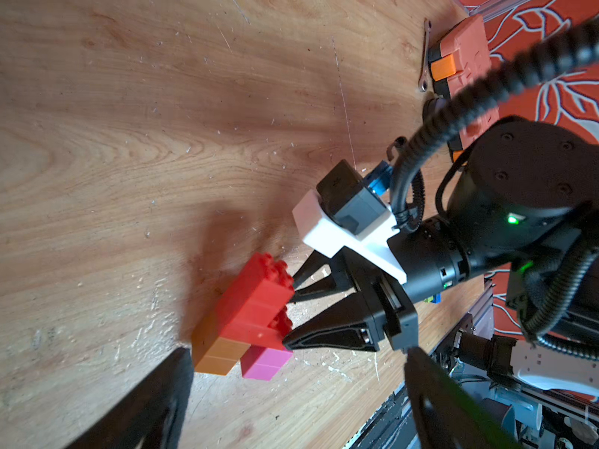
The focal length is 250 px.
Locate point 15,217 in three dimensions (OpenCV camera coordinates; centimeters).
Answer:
(-17.6, -0.4, 15.4)

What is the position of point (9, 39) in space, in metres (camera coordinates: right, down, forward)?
(-0.178, -0.106, 0.149)

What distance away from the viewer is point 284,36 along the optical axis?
0.277 metres

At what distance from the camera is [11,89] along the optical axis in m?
0.151

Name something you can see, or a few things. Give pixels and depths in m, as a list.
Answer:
- pink brick (264, 361): 0.226 m
- red lego bricks (257, 303): 0.197 m

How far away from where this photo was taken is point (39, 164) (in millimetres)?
160

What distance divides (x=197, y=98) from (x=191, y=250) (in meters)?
0.127

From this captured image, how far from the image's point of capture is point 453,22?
57.6 centimetres

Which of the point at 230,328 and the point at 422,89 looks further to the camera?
the point at 422,89

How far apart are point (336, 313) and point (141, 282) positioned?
157 millimetres

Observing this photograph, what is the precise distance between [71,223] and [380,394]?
0.452 m

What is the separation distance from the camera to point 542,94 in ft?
2.121

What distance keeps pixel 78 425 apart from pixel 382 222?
0.247m

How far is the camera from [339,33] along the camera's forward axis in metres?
0.334

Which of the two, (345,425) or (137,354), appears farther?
(345,425)

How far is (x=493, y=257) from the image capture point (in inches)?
7.33

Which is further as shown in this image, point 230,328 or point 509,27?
point 509,27

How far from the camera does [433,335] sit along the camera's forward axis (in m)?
0.530
